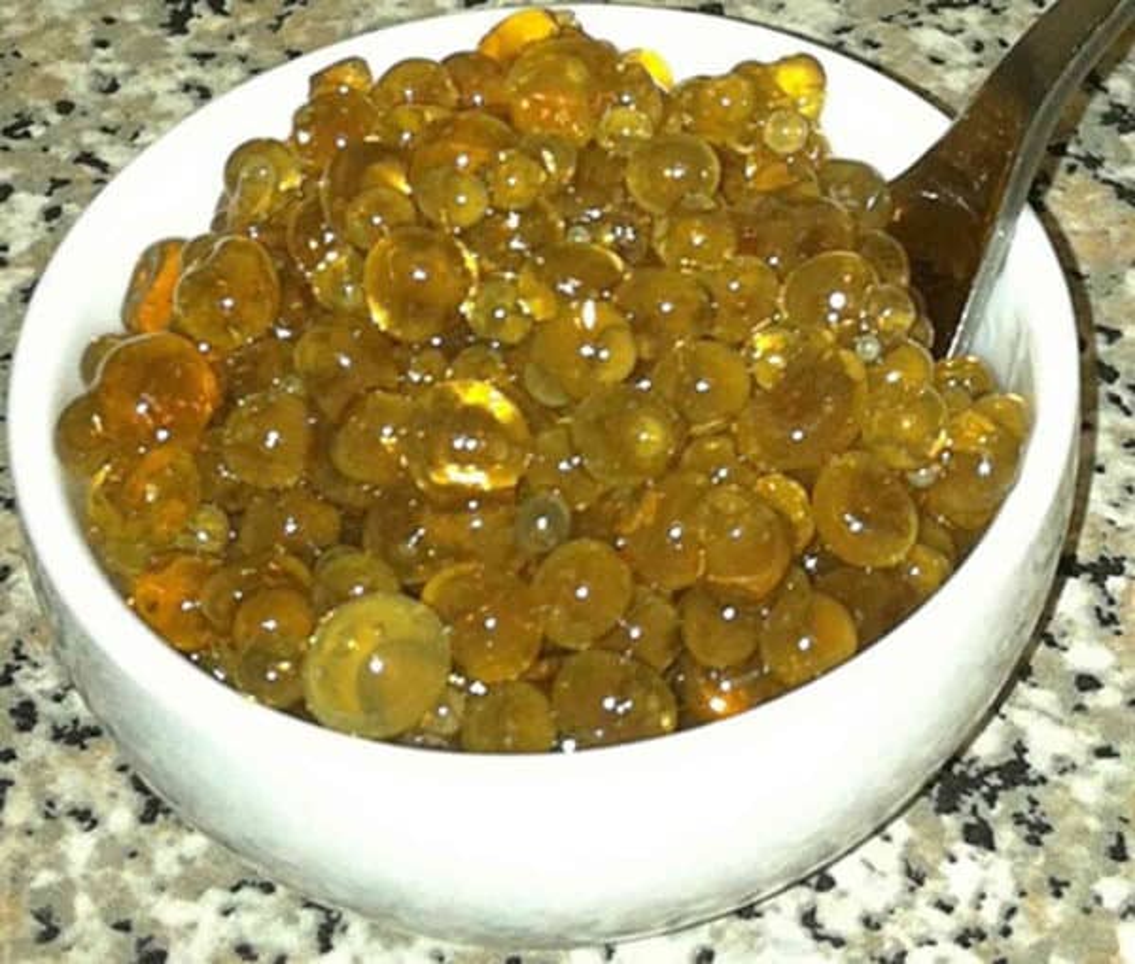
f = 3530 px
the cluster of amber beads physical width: 9.4 cm.
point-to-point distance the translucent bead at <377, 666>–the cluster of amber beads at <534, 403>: 3.8 cm.
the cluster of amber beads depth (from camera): 35.8 cm.
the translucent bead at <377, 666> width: 1.5 cm.
